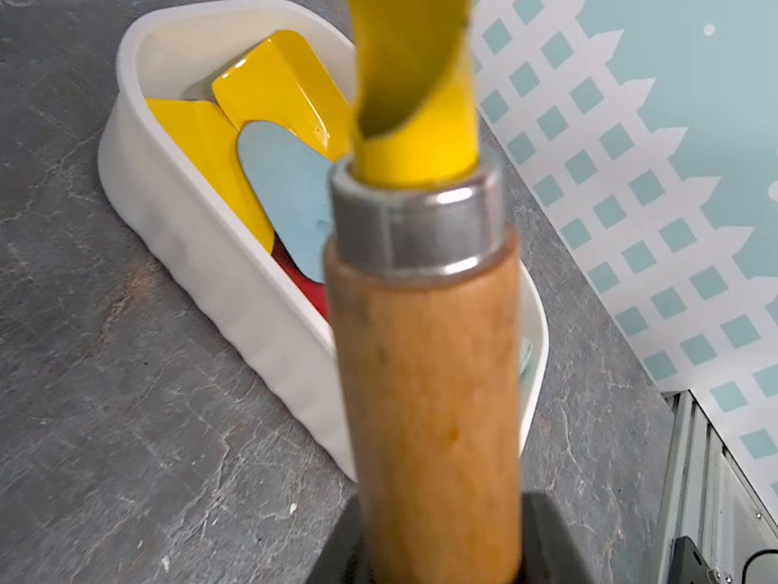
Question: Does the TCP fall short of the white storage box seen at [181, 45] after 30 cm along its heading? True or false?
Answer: False.

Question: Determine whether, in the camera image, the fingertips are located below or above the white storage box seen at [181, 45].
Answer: Below.

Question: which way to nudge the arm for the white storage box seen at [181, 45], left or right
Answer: Left.

